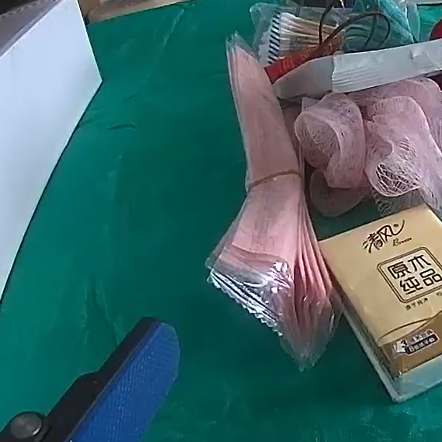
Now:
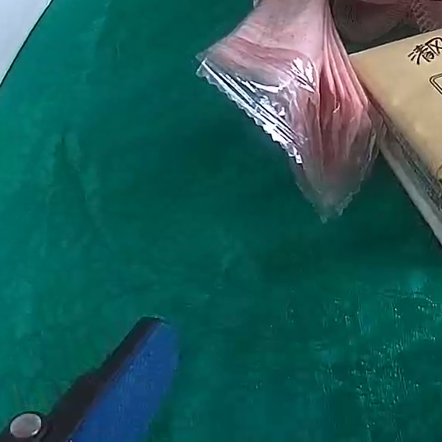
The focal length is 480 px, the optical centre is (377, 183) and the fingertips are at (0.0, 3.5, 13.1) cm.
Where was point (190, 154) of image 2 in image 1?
[200, 317]
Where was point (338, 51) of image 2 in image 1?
[309, 241]
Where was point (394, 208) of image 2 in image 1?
[352, 359]
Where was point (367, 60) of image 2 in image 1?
[332, 247]
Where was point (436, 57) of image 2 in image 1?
[383, 245]
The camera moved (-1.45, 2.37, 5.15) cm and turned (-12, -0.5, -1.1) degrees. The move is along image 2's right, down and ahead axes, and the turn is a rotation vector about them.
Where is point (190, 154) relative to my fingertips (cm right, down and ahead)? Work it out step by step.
Match in image 1: (200, 317)
Lens distortion: too large to triangulate
Depth ≈ 16.1 cm
Right of the camera ≈ -6.6 cm
Down from the camera ≈ -1.0 cm
From the fingertips = (right, down, depth) − fingertips = (-6.6, -1.0, 16.1) − (0.0, 3.5, 13.1) = (-6.6, -4.5, 3.0) cm
Between the fingers? no
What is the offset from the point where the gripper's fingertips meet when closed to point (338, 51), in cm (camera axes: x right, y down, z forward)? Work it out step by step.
Match in image 1: (309, 241)
Lens distortion: small
Corrected for the turn = (309, 241) rotated by (12, 0.5, 1.1) degrees = (313, 139)
Parallax in y = 139 − 51 = 88 px
Pixels from centre = 139 − 183 = -44 px
Depth = (focal length × move down − pixels from centre × move ahead) ÷ parallax = (480 × 2.37 − (-44) × 5.15) ÷ 88 = (1137.6 − (-226.6)) ÷ 88 = 1364.2 ÷ 88 = 15.5 cm
Right of the camera = (x − centre x) × depth ÷ focal length = (338 − 377) × 15.5 ÷ 480 = -1.3 cm
Down from the camera = (y − centre y) × depth ÷ focal length = (51 − 183) × 15.5 ÷ 480 = -4.3 cm
From the fingertips = (right, down, depth) − fingertips = (-1.3, -4.3, 15.5) − (0.0, 3.5, 13.1) = (-1.3, -7.8, 2.4) cm
Between the fingers? no
